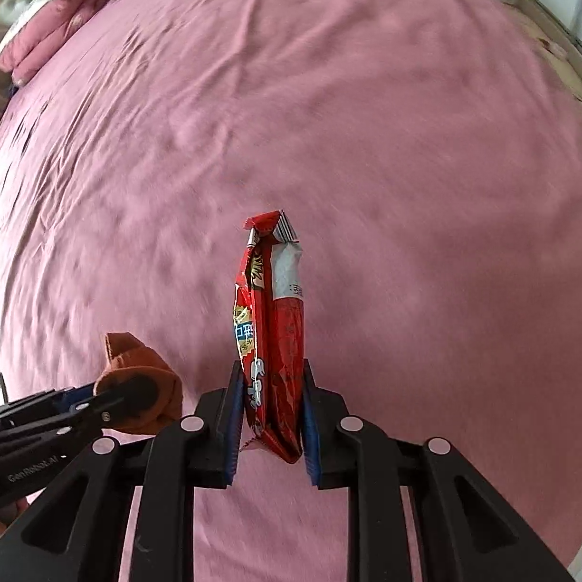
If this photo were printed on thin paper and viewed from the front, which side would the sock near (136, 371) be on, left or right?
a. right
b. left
b
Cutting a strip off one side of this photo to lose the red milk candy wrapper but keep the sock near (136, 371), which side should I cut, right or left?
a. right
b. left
a
